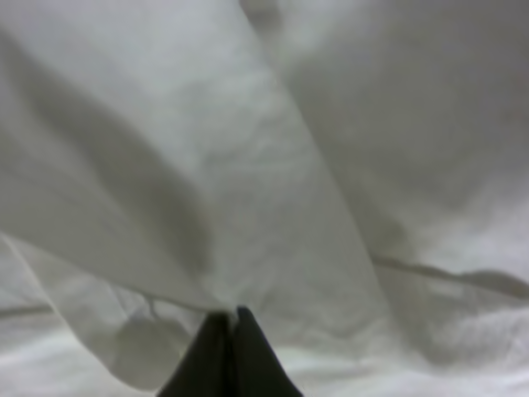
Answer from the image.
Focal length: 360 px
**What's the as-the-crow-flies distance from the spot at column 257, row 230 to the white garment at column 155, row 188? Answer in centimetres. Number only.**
3.4

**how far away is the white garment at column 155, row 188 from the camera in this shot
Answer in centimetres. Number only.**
9.3

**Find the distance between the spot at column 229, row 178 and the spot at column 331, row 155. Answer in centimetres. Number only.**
4.4

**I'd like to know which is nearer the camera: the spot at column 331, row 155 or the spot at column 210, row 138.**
spot at column 210, row 138

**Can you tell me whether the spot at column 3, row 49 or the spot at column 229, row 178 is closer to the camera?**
spot at column 3, row 49

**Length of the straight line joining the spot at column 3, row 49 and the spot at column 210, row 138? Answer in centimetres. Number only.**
5.0

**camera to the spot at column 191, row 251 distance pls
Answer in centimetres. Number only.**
10.2

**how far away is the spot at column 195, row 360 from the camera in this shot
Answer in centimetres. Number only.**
6.5

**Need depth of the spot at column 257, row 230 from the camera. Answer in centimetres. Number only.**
11.0

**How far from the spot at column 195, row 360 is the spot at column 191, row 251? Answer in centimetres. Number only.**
4.1

